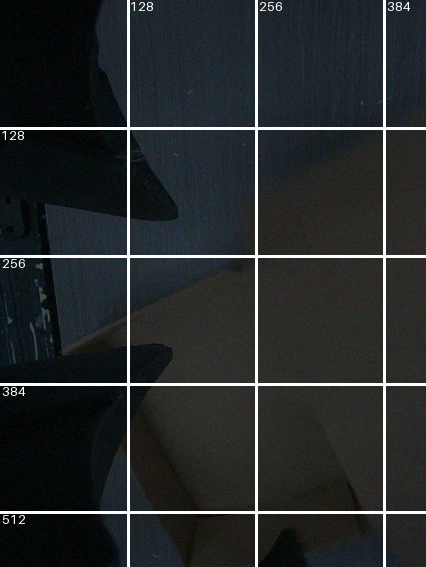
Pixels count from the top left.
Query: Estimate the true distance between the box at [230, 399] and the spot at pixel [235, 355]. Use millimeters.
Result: 49 millimeters
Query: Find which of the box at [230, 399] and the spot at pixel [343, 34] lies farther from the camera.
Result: The box at [230, 399]
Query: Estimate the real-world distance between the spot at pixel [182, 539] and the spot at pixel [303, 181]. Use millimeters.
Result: 393 millimeters
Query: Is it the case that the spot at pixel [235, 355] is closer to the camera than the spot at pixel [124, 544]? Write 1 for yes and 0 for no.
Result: 1
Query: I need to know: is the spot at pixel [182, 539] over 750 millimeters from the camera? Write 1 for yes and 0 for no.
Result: 0
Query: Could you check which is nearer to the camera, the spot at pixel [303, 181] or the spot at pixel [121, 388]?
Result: The spot at pixel [121, 388]
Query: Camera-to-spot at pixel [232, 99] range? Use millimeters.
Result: 308 millimeters
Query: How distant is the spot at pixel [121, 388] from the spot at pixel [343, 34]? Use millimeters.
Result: 326 millimeters
